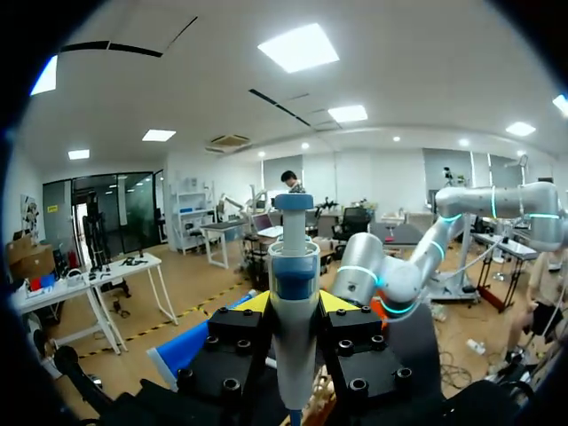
Of the spot at 383,212 and the spot at 169,211, which has the smaller depth?
the spot at 169,211
Of the spot at 409,112 and the spot at 408,208, which has the smaller depth?
the spot at 409,112
Give me the range from the camera to the spot at 289,145. Give it in meters. No need to be exact.
4.6 m
